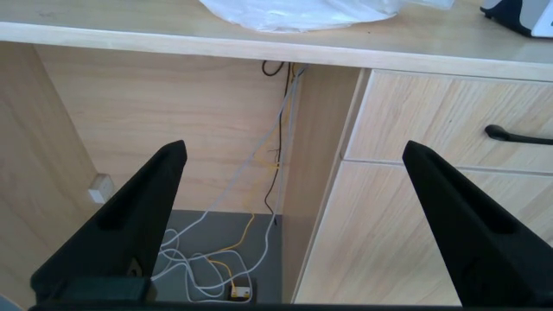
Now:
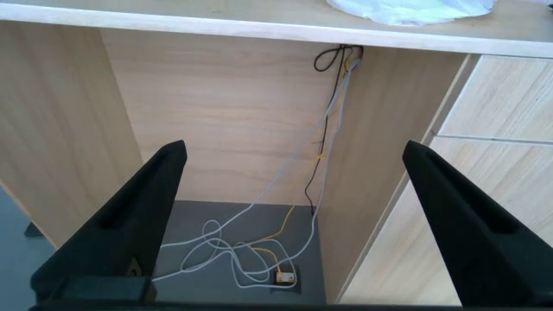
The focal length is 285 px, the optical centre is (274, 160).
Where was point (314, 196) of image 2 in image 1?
[275, 205]
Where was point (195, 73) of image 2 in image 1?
[136, 77]
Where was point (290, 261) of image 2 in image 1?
[248, 274]
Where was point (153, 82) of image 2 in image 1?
[92, 86]
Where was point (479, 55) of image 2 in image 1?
[370, 70]
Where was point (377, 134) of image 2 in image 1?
[311, 148]
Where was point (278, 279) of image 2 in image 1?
[233, 294]
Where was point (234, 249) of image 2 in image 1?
[189, 261]
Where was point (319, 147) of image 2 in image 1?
[276, 155]
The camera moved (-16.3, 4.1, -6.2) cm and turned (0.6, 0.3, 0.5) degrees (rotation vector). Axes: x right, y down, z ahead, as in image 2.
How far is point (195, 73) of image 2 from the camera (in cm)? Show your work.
In image 1: (136, 77)
Lens distortion: small
Corrected for the turn = (136, 77) rotated by (-0.6, -0.3, -0.5) degrees = (134, 81)
Parallax in x = 134 - 195 = -61 px
Pixels from centre = 134 - 274 = -140 px
Depth = (focal length * move right - pixels from centre * move ahead) / parallax = (285 * (-16.3) - (-140) * (-6.2)) / (-61) = (-4645.5 - 868) / (-61) = -5513.5 / (-61) = 90.4 cm
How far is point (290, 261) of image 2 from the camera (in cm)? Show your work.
In image 1: (248, 274)
Lens distortion: small
Corrected for the turn = (248, 274) rotated by (-0.6, -0.3, -0.5) degrees = (247, 278)
Parallax in x = 247 - 290 = -43 px
Pixels from centre = 247 - 274 = -27 px
Depth = (focal length * move right - pixels from centre * move ahead) / parallax = (285 * (-16.3) - (-27) * (-6.2)) / (-43) = (-4645.5 - 167.4) / (-43) = -4812.9 / (-43) = 111.9 cm
